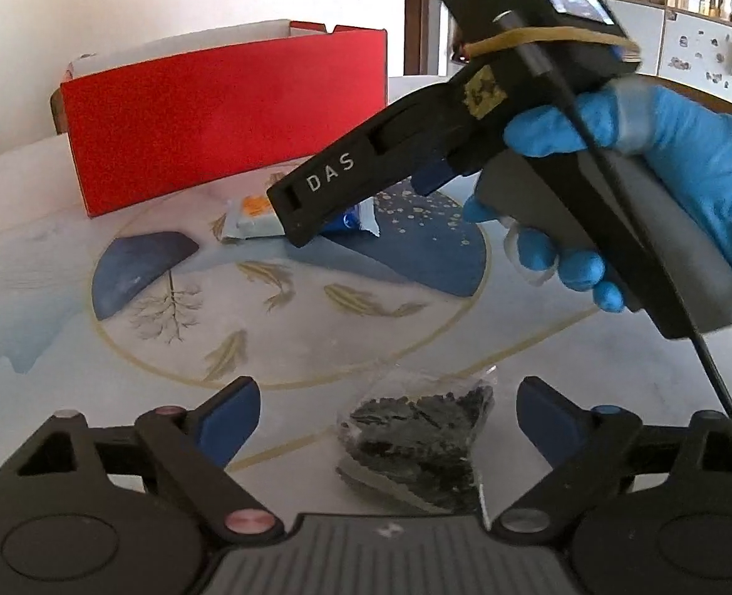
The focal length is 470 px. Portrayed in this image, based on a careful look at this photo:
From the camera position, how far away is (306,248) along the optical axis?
0.276 meters

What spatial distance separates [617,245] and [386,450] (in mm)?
111

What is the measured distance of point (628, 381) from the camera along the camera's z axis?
183mm

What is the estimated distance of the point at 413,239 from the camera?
282 millimetres

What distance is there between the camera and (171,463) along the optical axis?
0.075 m

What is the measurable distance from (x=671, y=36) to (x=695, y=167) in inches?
82.73

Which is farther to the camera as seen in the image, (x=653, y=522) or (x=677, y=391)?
(x=677, y=391)

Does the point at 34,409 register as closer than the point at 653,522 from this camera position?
No

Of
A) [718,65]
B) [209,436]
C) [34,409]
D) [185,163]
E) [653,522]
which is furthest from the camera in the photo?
[718,65]

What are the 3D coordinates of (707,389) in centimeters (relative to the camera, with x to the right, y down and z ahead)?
(15.8, 4.6, 17.4)

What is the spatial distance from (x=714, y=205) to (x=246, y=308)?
0.212 m

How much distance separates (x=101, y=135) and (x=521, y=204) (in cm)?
28.9

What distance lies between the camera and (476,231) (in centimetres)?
29.1

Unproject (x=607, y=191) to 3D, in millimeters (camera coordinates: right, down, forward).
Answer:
(85, -37, 146)

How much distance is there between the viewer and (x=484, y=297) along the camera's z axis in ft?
0.773

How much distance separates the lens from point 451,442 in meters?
0.141

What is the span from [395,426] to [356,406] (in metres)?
0.029

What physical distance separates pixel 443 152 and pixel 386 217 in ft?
0.449

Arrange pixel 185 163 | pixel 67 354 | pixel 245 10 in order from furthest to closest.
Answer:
pixel 245 10 > pixel 185 163 > pixel 67 354

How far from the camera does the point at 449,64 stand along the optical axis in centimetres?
290.5

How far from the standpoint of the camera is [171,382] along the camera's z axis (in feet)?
0.623

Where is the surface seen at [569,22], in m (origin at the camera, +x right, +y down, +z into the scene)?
(0.066, -0.089, 0.122)

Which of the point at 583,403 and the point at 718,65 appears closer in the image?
the point at 583,403
